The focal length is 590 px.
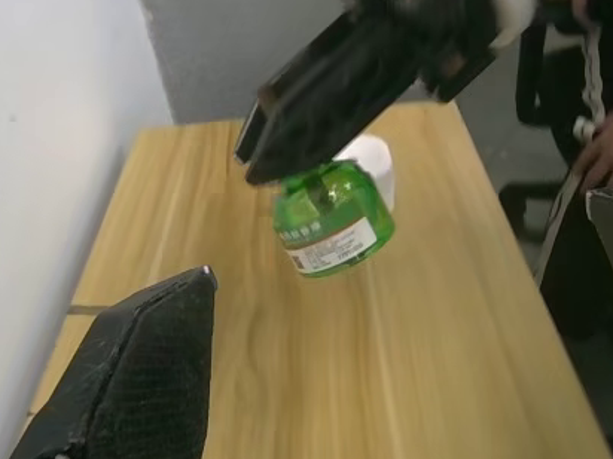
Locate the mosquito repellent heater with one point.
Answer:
(374, 162)

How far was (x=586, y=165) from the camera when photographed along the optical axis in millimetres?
781

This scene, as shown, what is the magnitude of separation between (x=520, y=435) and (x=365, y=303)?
11.7 cm

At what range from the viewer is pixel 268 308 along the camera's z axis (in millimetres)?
357

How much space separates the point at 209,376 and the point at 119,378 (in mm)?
27

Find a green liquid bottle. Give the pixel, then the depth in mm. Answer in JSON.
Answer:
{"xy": [331, 220], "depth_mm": 218}

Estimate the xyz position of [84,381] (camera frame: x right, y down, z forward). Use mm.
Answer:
(-26, 18, 72)

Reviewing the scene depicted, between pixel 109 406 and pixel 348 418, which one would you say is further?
pixel 348 418

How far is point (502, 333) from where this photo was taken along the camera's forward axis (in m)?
0.334

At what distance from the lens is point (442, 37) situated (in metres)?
0.199

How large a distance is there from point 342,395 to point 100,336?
0.798ft

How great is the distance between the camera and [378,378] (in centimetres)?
31.6

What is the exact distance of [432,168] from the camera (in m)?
0.468

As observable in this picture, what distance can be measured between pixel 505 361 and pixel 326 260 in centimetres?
15.5

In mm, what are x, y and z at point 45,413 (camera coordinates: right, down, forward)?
(-30, 21, 69)

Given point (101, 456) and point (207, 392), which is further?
point (207, 392)

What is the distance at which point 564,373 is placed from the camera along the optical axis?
30.2cm

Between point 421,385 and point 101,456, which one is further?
point 421,385

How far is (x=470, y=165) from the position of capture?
0.464 m
